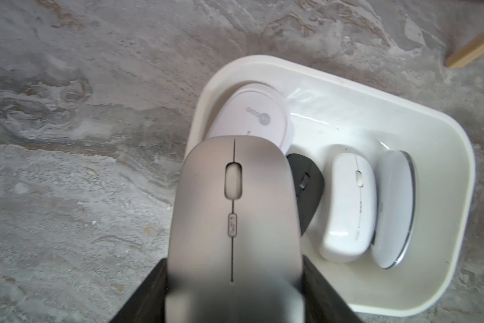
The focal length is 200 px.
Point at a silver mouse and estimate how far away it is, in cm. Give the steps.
Pixel: (235, 259)
Edges: (170, 229), (299, 228)
Apparent size = √((299 - 170)² + (229 - 228)²) = 129 px
Physical size ≈ 5.3 cm
Distance from the camera = focal length × physical size / apparent size = 200 × 5.3 / 129 = 8.2 cm
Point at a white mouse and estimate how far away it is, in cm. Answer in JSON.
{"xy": [351, 189], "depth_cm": 19.3}
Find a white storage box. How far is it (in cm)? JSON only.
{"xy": [345, 115], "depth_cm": 19.4}
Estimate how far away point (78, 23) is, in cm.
18.1
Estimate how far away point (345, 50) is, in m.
0.22
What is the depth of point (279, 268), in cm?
7.7
